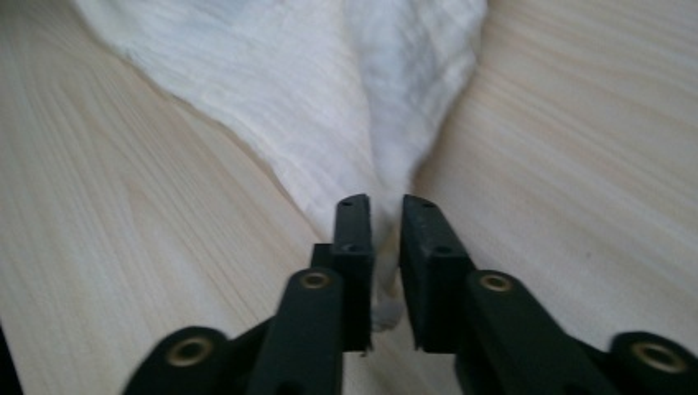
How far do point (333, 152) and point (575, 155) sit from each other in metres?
0.098

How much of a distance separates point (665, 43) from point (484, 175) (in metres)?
0.108

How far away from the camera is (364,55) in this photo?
17.0 centimetres

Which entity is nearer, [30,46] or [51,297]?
[51,297]

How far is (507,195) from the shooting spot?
139 millimetres

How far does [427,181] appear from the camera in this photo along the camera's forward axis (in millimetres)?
142

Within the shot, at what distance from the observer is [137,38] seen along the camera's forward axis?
0.708ft

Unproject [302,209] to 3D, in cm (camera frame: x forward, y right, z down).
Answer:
(14.6, -1.9, 0.5)

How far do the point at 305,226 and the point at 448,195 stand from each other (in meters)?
0.059

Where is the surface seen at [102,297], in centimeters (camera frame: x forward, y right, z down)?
(14.5, -10.0, 4.0)

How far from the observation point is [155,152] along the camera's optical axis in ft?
0.576

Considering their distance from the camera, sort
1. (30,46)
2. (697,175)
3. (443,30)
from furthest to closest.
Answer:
(30,46) → (443,30) → (697,175)

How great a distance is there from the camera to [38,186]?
0.177 m

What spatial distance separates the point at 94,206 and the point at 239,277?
8.5cm

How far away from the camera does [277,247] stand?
0.470 feet

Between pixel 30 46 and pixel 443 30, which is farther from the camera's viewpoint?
pixel 30 46

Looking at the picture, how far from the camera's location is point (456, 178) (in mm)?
145

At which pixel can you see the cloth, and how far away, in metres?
[330,84], 0.175 metres
